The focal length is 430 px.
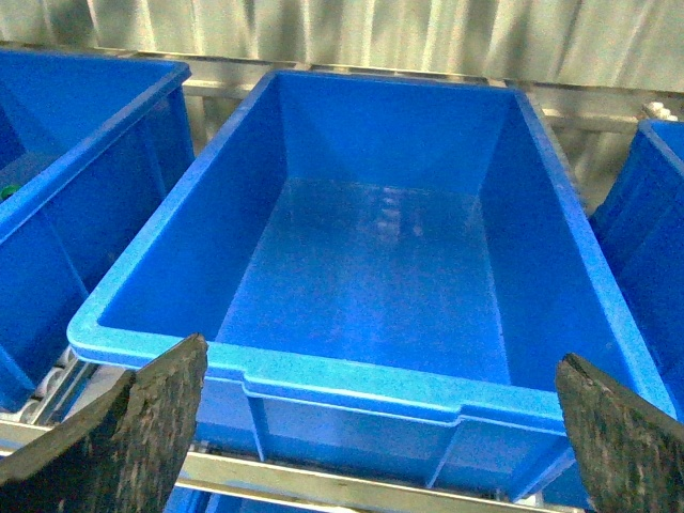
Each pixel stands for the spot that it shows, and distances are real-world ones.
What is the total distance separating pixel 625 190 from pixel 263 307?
0.477 m

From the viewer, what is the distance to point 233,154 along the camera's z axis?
18.77 inches

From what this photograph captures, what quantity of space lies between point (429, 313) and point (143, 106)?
416mm

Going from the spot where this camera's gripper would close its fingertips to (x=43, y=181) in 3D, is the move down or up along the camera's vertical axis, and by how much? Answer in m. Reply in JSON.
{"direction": "up", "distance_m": 0.095}

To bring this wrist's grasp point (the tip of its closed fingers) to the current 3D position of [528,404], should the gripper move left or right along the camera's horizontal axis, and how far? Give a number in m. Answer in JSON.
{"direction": "right", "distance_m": 0.089}

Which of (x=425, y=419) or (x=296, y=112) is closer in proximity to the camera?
(x=425, y=419)

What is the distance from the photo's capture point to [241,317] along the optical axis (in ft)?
1.589

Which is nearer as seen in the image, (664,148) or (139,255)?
(139,255)

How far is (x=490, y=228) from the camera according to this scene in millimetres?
594

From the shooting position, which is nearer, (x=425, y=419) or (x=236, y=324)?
(x=425, y=419)

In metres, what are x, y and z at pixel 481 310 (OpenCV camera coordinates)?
(0.167, 0.056, 0.506)

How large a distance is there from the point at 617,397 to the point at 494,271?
487mm

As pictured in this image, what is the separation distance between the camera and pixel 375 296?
522 mm

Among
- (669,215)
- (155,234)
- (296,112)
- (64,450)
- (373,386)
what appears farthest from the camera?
(296,112)

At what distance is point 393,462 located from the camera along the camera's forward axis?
31.5 centimetres

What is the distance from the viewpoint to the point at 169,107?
0.582m

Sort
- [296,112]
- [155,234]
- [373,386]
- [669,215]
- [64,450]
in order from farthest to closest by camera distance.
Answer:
[296,112] → [669,215] → [155,234] → [373,386] → [64,450]

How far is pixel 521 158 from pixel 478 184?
0.552ft

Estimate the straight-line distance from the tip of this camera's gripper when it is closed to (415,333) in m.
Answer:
0.386

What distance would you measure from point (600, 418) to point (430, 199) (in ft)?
2.026

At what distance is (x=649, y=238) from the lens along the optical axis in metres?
0.486

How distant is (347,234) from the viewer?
61.3 centimetres

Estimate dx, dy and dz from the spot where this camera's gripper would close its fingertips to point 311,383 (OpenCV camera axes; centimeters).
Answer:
(-2.4, 4.2, 12.5)

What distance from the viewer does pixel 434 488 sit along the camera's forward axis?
0.330 m

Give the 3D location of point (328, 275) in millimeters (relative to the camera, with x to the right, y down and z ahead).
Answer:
(-15, 15, 549)

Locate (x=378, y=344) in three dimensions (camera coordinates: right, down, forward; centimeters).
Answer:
(4.1, 8.8, 46.5)

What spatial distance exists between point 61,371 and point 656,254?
2.102ft
